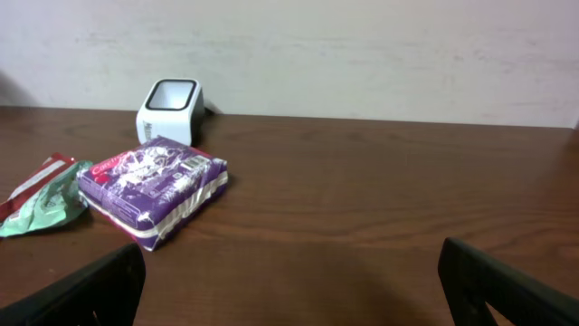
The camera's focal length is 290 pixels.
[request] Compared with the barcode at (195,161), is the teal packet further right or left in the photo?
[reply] left
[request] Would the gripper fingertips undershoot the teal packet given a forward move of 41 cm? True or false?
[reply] false
